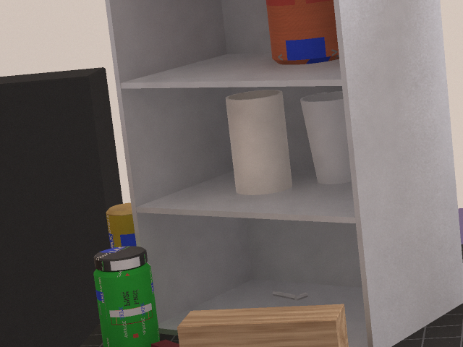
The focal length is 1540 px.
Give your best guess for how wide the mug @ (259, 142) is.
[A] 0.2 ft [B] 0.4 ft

[A] 0.2 ft

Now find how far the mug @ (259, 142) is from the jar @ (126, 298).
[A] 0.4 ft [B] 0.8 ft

[B] 0.8 ft

